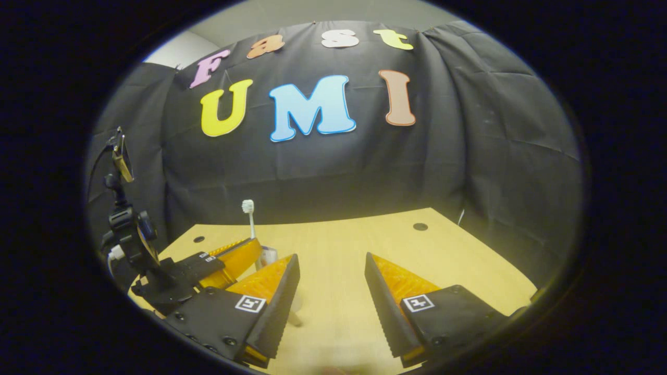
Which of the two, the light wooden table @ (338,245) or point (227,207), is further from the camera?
Point (227,207) is deeper.
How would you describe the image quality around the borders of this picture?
The view is a distorted fisheye circle that fades to black at the borders.
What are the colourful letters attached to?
The black cloth backdrop
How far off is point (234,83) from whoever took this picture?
I'd say 57.4 cm.
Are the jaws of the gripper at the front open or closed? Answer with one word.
Open
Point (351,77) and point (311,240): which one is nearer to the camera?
That would be point (311,240).
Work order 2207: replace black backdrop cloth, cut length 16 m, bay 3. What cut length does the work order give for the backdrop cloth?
16 m
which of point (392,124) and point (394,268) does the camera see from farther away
point (392,124)
